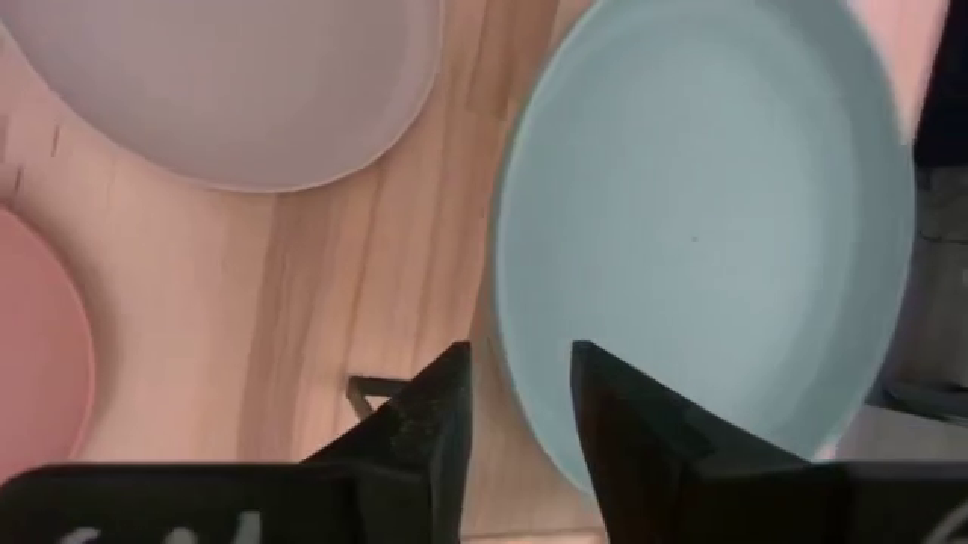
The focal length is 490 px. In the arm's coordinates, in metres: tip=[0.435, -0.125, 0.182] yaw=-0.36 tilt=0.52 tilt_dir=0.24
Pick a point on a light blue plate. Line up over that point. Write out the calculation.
Light blue plate: pixel (737, 112)
Spot straight below the gripper: (353, 283)
Error right in the image ≈ 0.105 m
Error up in the image ≈ 0.072 m
Image right, in the arm's axes = (cos(yaw), sin(yaw)) = (cos(-0.36), sin(-0.36)) = (0.936, -0.352)
Image up, in the arm's axes = (-sin(yaw), cos(yaw)) = (0.352, 0.936)
Move = error right × image right + error up × image up = 0.105 × (0.936, -0.352) + 0.072 × (0.352, 0.936) = (0.124, 0.030) m
Goal = tip + move = (0.435, -0.125) + (0.124, 0.030) = (0.559, -0.095) m
Length of the move = √(0.124² + 0.030²) = 0.128 m
Lined up already (within 0.02 m)? 0.128 ≥ 0.02, so no
